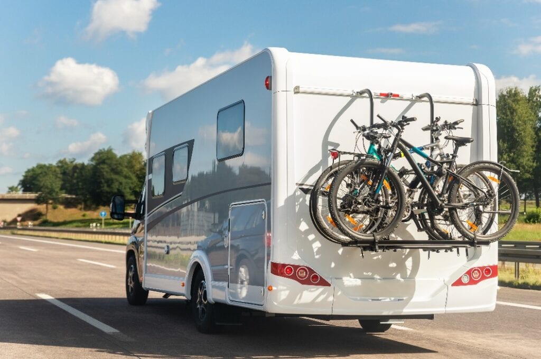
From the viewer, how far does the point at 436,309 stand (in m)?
7.78

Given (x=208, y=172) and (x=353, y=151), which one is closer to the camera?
(x=353, y=151)

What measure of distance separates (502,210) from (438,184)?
69cm

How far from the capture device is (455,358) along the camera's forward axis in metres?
7.88

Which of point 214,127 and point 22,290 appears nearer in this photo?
point 214,127

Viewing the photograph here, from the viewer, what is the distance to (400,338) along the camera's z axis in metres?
9.30

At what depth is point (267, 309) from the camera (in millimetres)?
7363

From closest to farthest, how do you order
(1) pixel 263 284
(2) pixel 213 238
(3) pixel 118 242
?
1. (1) pixel 263 284
2. (2) pixel 213 238
3. (3) pixel 118 242

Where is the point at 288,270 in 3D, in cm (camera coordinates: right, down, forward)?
(16, 84, 734)

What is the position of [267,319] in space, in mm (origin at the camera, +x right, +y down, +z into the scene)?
(-40, 1931, 10969)

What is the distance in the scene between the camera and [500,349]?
27.8 ft

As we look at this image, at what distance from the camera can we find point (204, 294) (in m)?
9.16

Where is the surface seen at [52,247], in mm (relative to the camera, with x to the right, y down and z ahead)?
(-10465, 3247, 38188)

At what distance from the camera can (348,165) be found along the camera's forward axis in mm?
7172

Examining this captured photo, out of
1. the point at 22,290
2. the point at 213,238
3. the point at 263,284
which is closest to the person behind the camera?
the point at 263,284

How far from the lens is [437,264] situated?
25.7 feet

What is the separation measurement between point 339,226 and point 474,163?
1507 millimetres

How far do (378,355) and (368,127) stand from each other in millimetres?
2275

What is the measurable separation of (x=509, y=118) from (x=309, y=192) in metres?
76.3

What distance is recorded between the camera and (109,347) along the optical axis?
330 inches

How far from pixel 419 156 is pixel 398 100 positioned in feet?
2.00

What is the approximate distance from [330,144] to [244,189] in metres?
1.07

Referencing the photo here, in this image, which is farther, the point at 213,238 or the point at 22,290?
the point at 22,290
